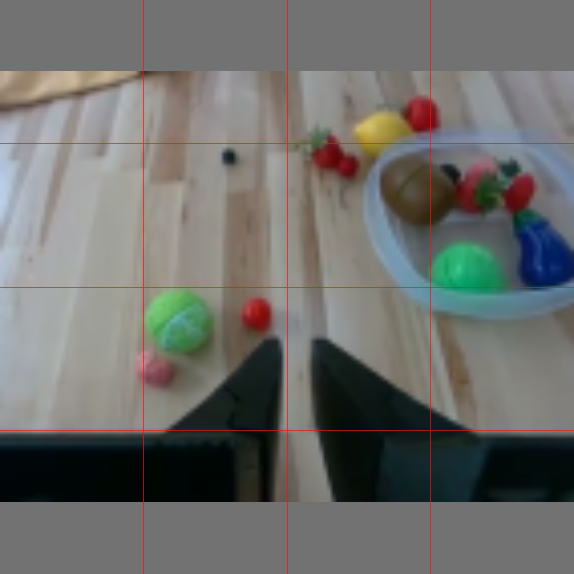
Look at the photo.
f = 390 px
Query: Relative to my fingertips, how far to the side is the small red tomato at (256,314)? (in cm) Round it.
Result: 2 to the left
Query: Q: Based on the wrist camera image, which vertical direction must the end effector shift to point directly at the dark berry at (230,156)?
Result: up
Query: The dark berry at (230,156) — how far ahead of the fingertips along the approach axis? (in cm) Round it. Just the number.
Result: 32
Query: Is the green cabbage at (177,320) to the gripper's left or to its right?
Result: left
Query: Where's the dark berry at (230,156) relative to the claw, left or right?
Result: left
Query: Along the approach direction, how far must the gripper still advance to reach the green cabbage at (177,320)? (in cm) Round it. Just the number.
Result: 17
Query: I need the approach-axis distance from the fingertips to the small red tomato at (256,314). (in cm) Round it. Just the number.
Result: 19
